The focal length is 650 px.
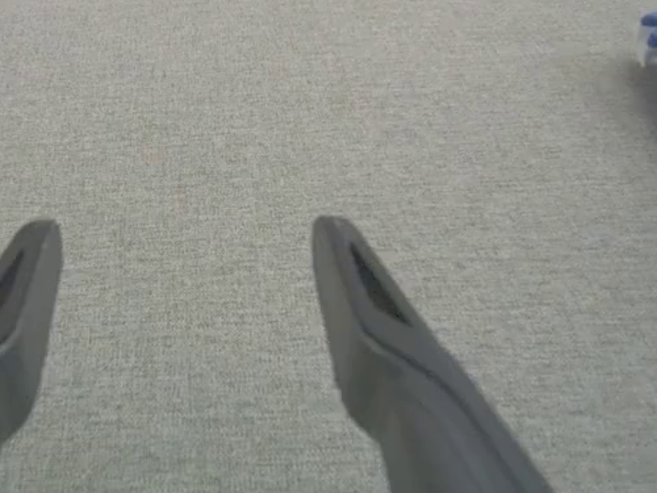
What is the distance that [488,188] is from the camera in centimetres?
23.4

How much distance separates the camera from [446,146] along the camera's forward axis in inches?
9.70

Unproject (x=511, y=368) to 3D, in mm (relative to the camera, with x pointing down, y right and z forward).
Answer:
(32, 47, 192)

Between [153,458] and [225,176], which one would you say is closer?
[153,458]

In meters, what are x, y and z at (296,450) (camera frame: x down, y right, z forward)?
(0.052, -0.009, 0.172)

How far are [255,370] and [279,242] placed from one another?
46 millimetres

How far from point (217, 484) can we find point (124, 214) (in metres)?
0.095

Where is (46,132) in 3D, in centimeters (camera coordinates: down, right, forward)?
(-4.6, -11.1, 23.7)

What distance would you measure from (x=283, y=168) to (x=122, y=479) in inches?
4.68

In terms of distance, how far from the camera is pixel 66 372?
0.574 ft

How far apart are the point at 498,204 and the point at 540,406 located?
6.9 cm

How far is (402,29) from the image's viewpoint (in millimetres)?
301

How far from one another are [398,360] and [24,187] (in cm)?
18.1

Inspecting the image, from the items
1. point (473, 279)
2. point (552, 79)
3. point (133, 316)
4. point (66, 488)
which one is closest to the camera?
point (66, 488)

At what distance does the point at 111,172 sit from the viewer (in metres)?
0.224

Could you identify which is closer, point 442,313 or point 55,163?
point 442,313

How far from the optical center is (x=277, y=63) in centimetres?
27.6

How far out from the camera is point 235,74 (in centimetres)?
26.9

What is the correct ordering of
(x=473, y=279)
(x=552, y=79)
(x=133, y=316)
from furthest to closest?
(x=552, y=79)
(x=473, y=279)
(x=133, y=316)

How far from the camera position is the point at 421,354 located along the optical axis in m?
0.085

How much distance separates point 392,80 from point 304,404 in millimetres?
147

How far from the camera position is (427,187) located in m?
0.232
